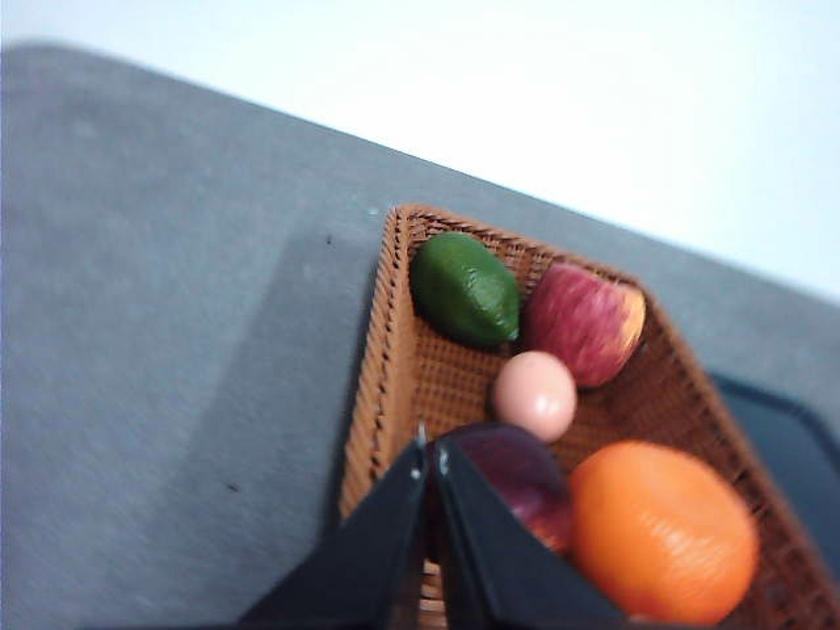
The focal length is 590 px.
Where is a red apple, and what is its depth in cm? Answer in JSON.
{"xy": [584, 322], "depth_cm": 34.7}
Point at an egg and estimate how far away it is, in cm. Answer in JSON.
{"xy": [534, 395], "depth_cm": 29.8}
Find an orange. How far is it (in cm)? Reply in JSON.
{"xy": [663, 529], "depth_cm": 22.1}
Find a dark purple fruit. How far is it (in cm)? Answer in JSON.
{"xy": [512, 479], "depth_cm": 20.9}
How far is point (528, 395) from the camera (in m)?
0.299
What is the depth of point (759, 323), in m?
0.647
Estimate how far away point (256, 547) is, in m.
0.233
